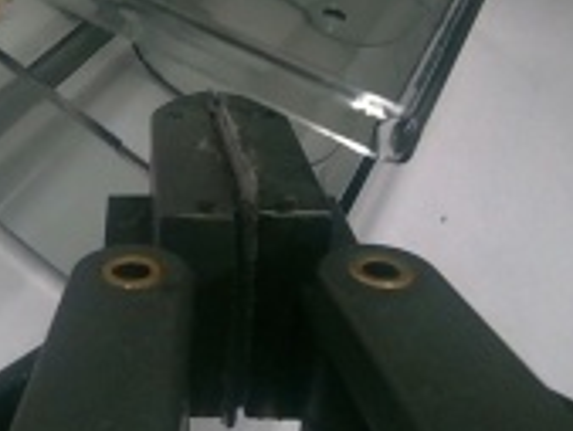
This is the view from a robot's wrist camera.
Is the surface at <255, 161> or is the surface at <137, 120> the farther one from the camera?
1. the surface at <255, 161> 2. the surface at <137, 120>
2
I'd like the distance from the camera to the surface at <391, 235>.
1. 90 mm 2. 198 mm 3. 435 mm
2
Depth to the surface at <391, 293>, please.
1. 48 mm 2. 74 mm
2
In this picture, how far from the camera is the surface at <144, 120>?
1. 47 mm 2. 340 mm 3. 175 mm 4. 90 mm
3
